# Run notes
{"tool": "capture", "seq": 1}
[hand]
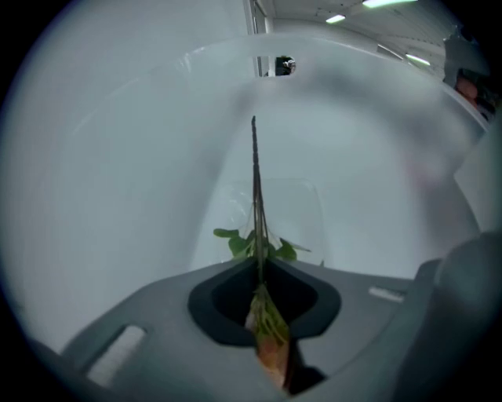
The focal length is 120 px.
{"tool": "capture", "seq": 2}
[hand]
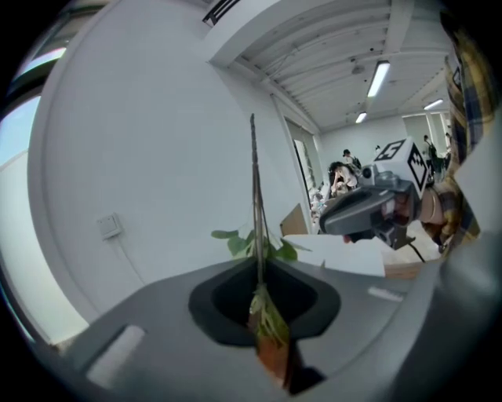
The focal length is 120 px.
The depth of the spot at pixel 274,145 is 1.328 meters.
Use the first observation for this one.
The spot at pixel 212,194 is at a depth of 0.469 meters.
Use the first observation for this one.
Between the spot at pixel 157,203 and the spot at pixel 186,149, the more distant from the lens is the spot at pixel 186,149.
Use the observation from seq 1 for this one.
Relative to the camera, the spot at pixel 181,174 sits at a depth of 0.362 meters.
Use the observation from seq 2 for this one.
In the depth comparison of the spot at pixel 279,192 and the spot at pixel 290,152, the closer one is the spot at pixel 279,192.
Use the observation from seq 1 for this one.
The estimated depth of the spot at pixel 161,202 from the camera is 0.300 meters.
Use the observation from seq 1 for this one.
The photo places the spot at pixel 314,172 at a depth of 0.422 meters.
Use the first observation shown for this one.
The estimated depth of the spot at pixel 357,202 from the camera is 0.349 meters.
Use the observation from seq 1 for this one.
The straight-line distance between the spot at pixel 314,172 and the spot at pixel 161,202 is 0.536 meters.
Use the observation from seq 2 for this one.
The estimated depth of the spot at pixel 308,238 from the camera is 0.750 meters.
